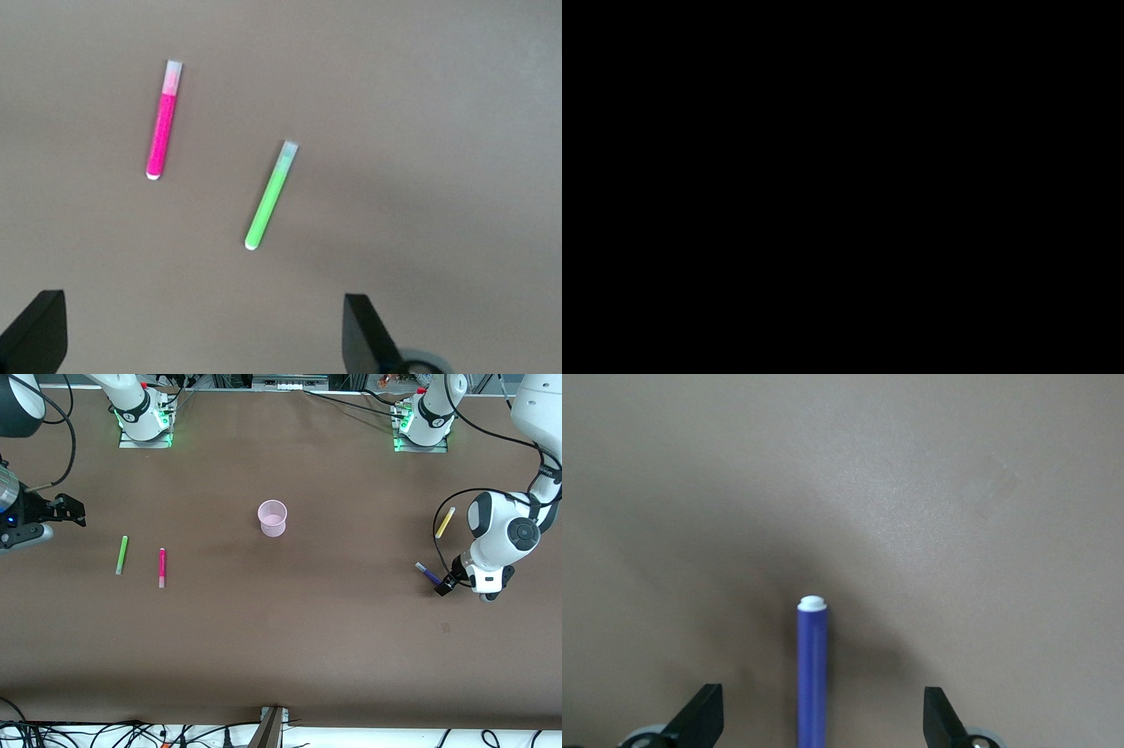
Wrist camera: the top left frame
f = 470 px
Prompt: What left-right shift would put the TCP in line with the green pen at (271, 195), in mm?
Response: Right 48 millimetres

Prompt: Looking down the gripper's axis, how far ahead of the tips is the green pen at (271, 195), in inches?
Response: 14.0 inches

